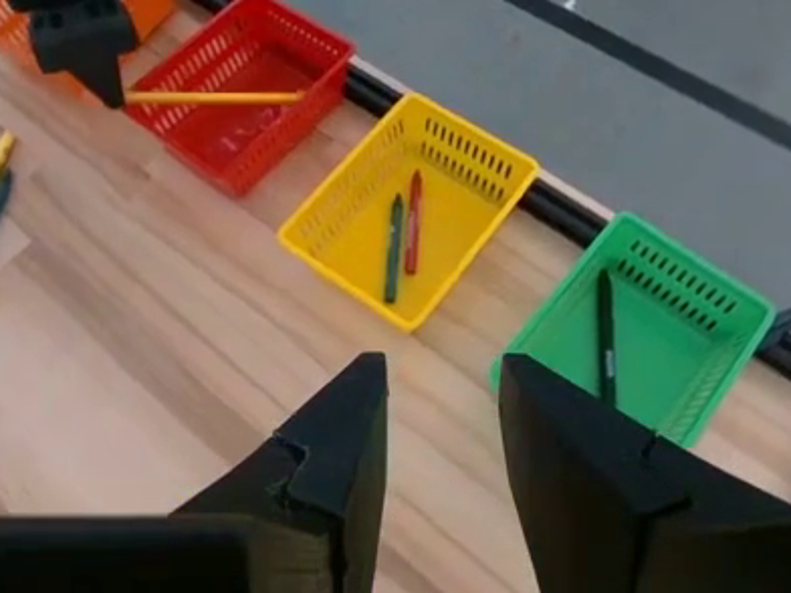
Fingertips to the green bin at pixel [634, 335]: how far?
Approx. 378mm.
